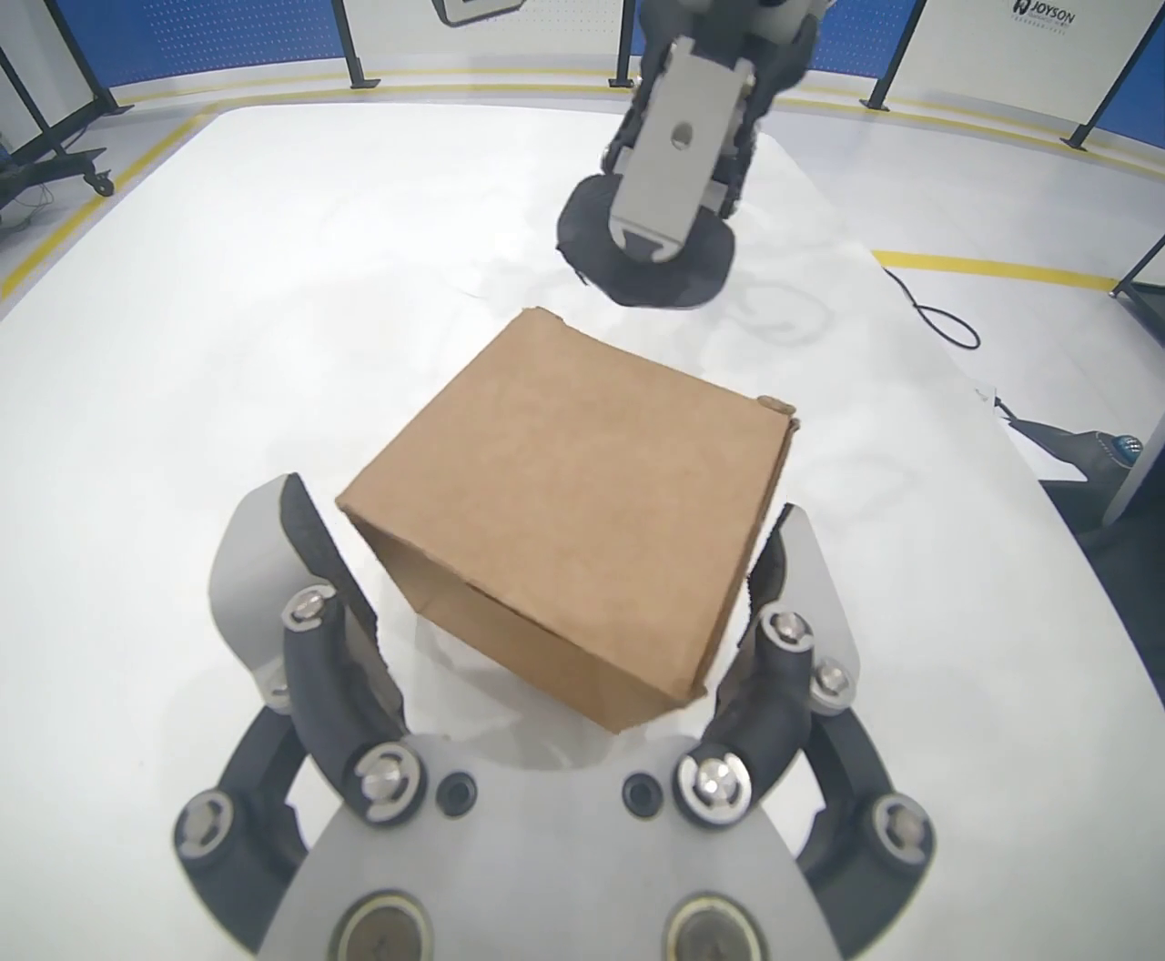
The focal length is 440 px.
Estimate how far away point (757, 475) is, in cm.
9.7
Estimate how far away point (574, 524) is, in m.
0.09
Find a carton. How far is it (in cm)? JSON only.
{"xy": [575, 511], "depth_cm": 8.9}
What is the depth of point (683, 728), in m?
0.14
